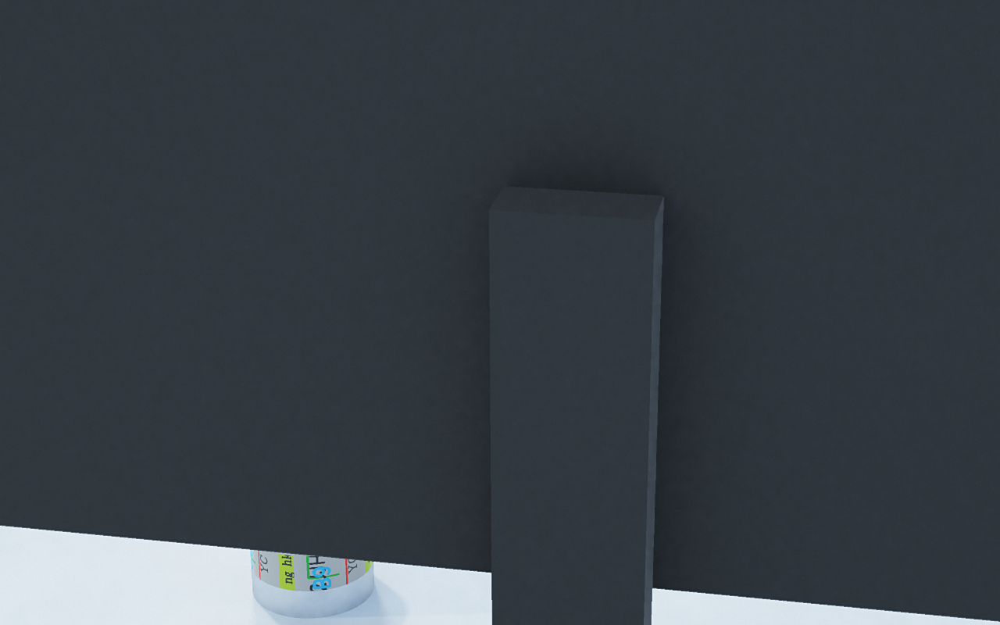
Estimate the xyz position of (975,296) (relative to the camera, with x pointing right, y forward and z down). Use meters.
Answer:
(0.158, 0.657, -0.005)

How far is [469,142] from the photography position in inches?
26.46

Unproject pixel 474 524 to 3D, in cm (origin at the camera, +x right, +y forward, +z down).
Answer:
(-0.9, 72.8, 7.8)

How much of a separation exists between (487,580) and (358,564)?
70mm

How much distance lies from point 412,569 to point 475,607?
4.9 cm

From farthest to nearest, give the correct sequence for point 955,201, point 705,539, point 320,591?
point 320,591 > point 705,539 > point 955,201

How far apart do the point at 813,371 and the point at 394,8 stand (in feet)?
0.621

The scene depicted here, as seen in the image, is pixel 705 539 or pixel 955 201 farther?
pixel 705 539

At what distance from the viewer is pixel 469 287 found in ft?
2.271

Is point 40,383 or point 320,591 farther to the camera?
point 320,591

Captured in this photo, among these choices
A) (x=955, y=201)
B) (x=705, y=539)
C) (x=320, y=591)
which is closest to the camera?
(x=955, y=201)

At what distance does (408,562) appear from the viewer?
2.427ft

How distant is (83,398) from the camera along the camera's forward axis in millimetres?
740

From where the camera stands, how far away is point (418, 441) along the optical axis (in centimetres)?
71.9

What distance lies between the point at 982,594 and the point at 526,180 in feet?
0.718

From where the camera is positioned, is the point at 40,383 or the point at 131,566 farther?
the point at 131,566

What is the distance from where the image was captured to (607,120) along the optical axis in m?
0.659

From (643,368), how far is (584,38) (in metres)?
0.111

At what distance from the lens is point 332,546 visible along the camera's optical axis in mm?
744

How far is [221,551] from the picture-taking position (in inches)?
39.74

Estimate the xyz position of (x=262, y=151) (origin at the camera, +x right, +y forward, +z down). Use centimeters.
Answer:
(-8.3, 68.8, -5.6)

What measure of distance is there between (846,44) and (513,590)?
22.5cm

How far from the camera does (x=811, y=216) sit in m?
0.658
